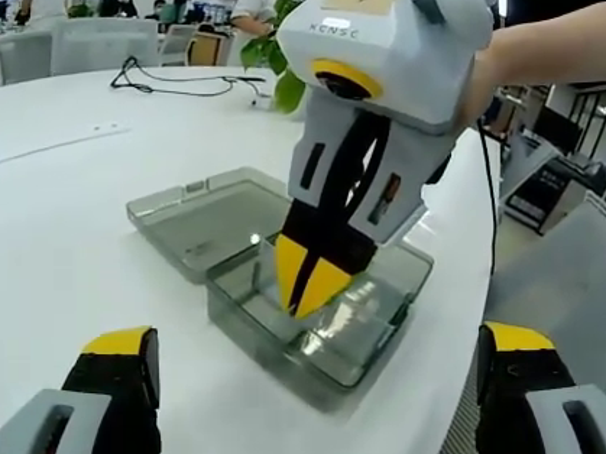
Operator: Is it the case that the surface at x=352, y=86 is closer to the camera than the surface at x=278, y=200? Write 1 for yes and 0 for no.
Robot: 1
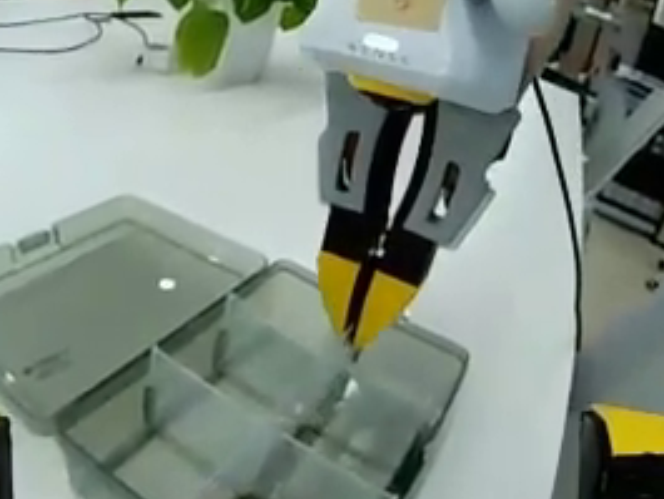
Operator: Is it the case that the surface at x=627, y=31 is closer to the camera than the surface at x=602, y=169? Write 1 for yes and 0 for no.
Robot: 0
